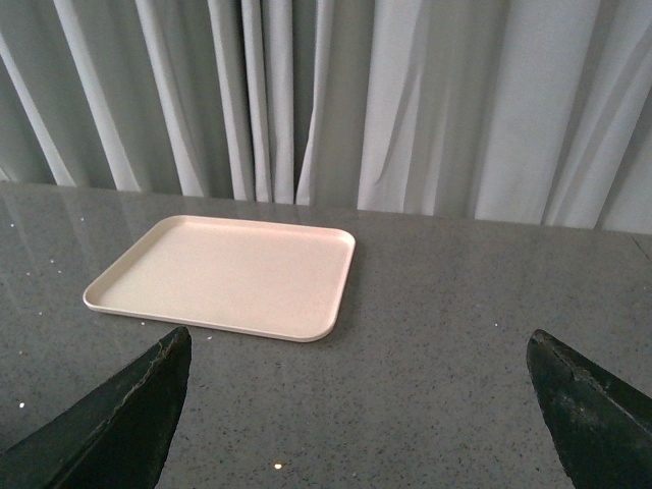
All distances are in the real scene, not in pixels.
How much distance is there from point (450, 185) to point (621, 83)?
24.6cm

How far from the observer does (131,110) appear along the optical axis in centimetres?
69.3

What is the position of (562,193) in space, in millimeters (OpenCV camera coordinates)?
(343, -82, 585)

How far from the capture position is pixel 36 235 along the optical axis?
2.034 feet

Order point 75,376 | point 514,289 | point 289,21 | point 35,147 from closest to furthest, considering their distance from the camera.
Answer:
point 75,376 < point 514,289 < point 289,21 < point 35,147

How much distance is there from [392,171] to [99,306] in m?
0.438

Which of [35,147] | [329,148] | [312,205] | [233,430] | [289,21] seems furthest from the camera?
[35,147]

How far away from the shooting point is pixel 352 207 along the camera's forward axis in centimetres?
70.3

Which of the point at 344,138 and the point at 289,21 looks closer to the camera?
the point at 289,21

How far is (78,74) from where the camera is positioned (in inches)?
26.27

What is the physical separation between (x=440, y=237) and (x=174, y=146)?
46.7cm

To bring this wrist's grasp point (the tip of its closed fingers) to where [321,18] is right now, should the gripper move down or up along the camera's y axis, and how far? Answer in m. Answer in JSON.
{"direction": "up", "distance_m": 0.317}

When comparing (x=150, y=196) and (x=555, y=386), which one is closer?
(x=555, y=386)

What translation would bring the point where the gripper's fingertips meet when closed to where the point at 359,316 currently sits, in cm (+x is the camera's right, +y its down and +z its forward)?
(2.9, 5.3, 36.1)

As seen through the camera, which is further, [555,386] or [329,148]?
[329,148]

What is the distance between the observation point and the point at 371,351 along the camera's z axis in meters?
0.415

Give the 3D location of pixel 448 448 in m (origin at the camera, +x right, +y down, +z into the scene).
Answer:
(0.099, 0.162, 0.326)

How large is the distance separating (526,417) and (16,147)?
37.39 inches

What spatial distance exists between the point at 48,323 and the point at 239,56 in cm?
43.6

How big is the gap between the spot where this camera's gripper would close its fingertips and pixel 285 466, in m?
0.263

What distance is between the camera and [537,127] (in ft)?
1.769

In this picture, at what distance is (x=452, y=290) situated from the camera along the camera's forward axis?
1.637 feet

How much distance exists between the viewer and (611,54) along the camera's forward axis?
478 millimetres

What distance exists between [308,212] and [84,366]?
396 mm

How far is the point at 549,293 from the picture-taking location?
1.615 ft

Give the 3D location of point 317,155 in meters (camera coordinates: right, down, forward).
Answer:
(-0.014, -0.150, 0.646)

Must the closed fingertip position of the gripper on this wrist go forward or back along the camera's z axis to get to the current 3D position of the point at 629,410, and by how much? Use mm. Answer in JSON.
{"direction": "back", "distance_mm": 30}
